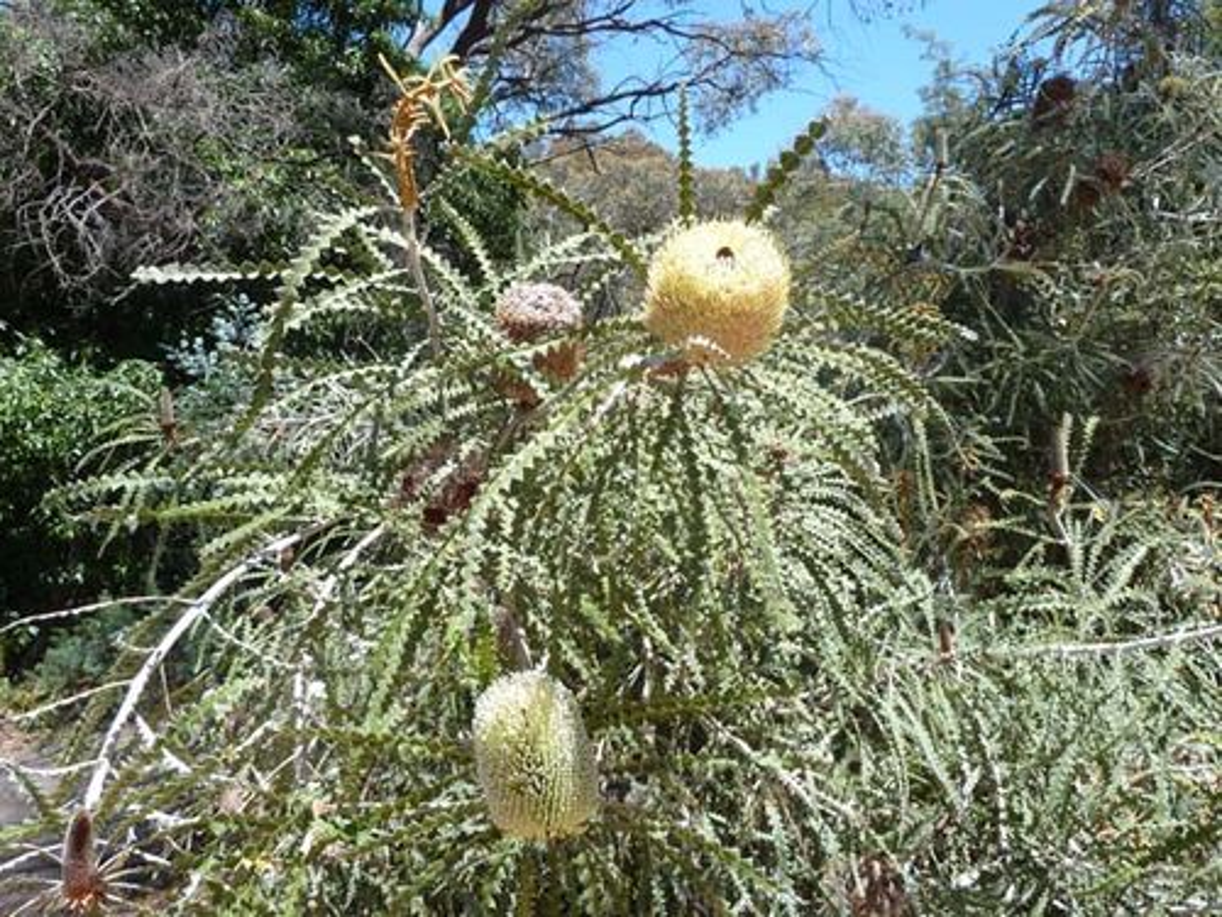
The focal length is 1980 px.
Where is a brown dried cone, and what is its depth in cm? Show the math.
Location: (536, 326)
Endpoints: (536, 404), (541, 284)
Apparent size = √((541 − 536)² + (404 − 284)²) = 120 px
Real size ≈ 8.9 cm
Depth = focal length × real size ÷ apparent size = 1980 × 8.9 ÷ 120 = 146.8 cm
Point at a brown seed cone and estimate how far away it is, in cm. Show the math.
Location: (81, 866)
Endpoints: (79, 813), (84, 913)
Apparent size = √((84 − 79)² + (913 − 813)²) = 100 px
Real size ≈ 6.6 cm
Depth = focal length × real size ÷ apparent size = 1980 × 6.6 ÷ 100 = 130.7 cm
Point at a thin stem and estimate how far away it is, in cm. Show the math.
Location: (421, 282)
Endpoints: (404, 209), (438, 358)
Apparent size = √((438 − 404)² + (358 − 209)²) = 153 px
Real size ≈ 11.1 cm
Depth = focal length × real size ÷ apparent size = 1980 × 11.1 ÷ 153 = 143.6 cm
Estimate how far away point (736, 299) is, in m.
1.286
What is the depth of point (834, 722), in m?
1.929
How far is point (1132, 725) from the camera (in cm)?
180.9
